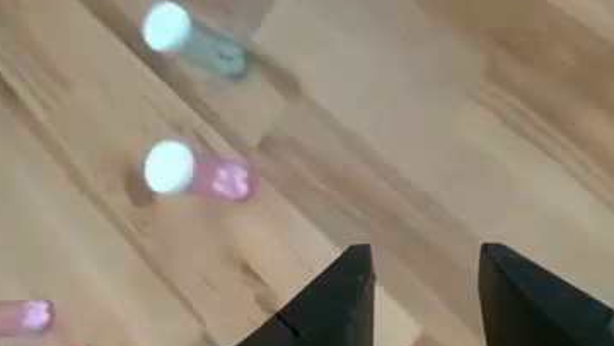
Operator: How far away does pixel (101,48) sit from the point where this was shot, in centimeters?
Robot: About 41.5 centimeters from the camera.
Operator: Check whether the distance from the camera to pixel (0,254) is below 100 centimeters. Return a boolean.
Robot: true
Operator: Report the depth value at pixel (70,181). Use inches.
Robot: About 16.2 inches from the camera.
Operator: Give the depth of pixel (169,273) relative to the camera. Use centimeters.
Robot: Pixel (169,273) sits about 35.5 centimeters away.
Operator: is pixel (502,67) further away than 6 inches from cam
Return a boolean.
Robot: true
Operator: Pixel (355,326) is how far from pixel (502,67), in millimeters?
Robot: Around 226 millimeters.
